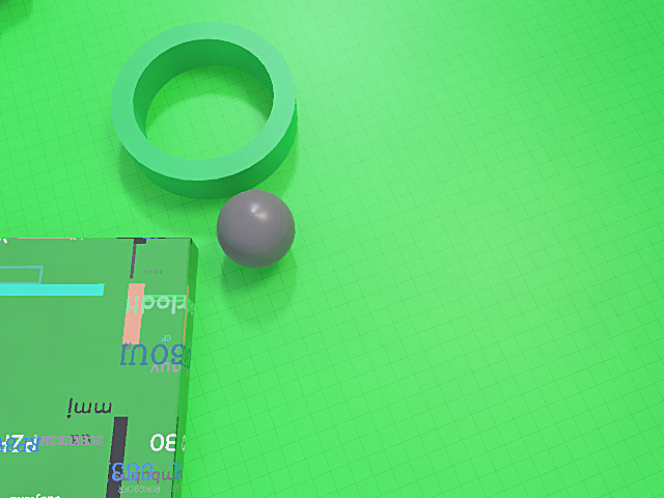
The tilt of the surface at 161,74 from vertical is 0 deg.
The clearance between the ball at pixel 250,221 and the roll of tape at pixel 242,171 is 1.1cm.
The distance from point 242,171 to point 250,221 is 3.9cm.
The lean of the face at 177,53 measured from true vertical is 0 deg.
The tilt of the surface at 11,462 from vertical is 90 deg.
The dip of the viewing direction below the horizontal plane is 71 deg.
